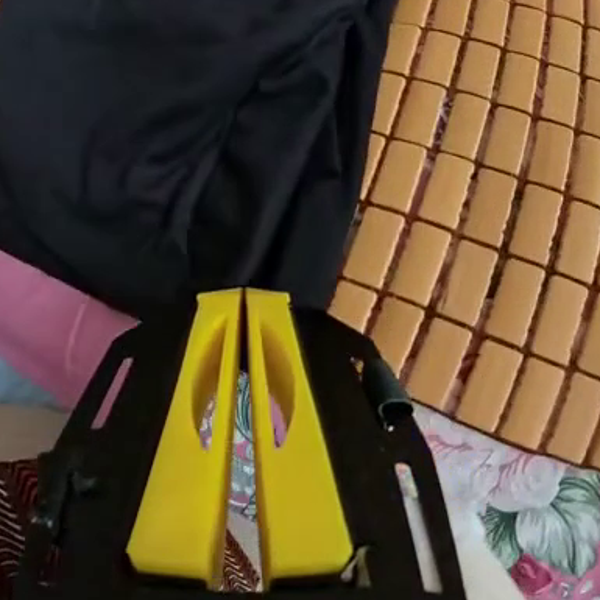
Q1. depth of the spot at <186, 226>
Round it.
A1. Approx. 27 cm

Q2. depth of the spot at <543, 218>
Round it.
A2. Approx. 22 cm

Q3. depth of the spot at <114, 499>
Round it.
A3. Approx. 6 cm

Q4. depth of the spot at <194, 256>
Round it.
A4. Approx. 26 cm

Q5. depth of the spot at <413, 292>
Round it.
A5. Approx. 23 cm

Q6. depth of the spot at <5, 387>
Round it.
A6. Approx. 55 cm

